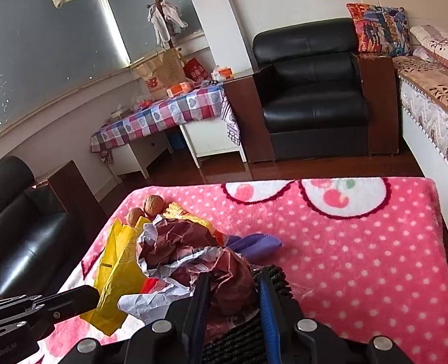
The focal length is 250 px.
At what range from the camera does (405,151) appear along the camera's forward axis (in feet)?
3.659

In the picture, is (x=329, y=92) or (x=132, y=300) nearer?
(x=132, y=300)

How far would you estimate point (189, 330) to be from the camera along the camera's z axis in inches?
2.88

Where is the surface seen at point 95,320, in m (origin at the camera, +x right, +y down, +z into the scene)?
(-0.102, 0.102, 0.153)

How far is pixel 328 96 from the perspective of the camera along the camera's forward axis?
1.175m

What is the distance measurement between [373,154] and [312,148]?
34.2 centimetres

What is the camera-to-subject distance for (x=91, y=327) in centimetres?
24.1

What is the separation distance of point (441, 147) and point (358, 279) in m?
0.736

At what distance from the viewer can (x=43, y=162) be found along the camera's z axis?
1548 millimetres

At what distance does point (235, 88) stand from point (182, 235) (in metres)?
1.291

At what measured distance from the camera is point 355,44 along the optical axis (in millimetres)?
1267

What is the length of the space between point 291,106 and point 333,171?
0.406 meters

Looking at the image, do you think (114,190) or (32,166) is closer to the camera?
(32,166)

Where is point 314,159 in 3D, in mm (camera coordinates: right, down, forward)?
(513, -136, 1362)

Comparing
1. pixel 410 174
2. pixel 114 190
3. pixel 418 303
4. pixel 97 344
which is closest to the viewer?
pixel 97 344

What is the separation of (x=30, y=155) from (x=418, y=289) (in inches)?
82.18

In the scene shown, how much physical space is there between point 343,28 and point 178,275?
1764 millimetres

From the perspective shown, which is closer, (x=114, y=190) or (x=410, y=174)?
(x=410, y=174)

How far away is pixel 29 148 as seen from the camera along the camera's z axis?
4.742 ft

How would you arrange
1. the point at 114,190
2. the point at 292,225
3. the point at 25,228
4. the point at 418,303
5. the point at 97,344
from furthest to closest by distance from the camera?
the point at 114,190 > the point at 25,228 > the point at 292,225 > the point at 418,303 > the point at 97,344

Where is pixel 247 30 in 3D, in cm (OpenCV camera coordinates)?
(16.7, -120.9, 172.2)

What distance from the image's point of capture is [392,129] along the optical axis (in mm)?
1065

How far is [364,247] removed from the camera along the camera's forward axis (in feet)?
0.722
